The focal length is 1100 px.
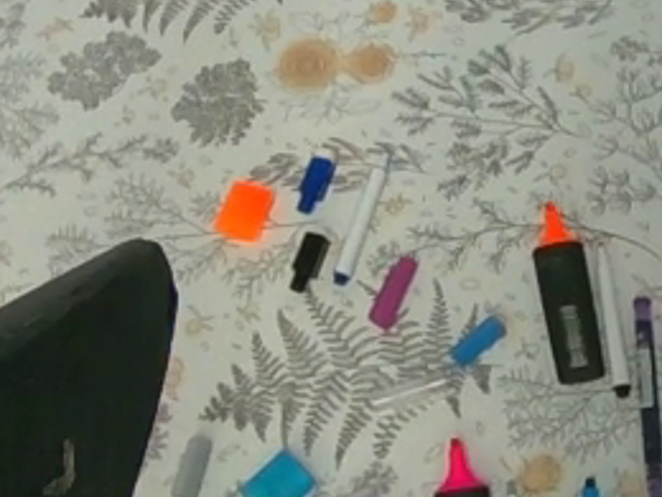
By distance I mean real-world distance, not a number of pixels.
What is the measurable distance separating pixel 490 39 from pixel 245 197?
0.18 meters

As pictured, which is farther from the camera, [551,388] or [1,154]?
[1,154]

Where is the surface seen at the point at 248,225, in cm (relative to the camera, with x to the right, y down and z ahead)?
(-4.6, -1.5, 65.4)

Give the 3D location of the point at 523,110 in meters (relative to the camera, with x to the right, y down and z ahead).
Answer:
(0.113, -0.081, 0.639)

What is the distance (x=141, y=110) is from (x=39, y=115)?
0.229 ft

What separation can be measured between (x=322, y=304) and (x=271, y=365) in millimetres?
43

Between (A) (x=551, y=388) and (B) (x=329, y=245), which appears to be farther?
(B) (x=329, y=245)

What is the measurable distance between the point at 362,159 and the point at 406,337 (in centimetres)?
11.5

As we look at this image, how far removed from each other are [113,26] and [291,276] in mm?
235

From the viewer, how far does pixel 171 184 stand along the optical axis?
68.6 cm

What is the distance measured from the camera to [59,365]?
0.383ft

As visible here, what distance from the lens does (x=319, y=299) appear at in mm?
628

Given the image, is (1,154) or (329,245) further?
(1,154)

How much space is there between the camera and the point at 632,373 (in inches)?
22.14

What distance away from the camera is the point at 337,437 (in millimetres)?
593

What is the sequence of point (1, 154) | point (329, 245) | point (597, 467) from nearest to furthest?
point (597, 467) → point (329, 245) → point (1, 154)

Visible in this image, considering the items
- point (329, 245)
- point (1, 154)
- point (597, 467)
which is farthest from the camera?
point (1, 154)

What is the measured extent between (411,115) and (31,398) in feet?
1.84

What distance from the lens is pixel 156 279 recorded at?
0.15 metres

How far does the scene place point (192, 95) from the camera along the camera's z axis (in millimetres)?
708

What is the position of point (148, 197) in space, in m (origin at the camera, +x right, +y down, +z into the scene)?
(-0.107, -0.032, 0.685)

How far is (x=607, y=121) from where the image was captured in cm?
62.2

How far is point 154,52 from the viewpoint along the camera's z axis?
0.73 meters
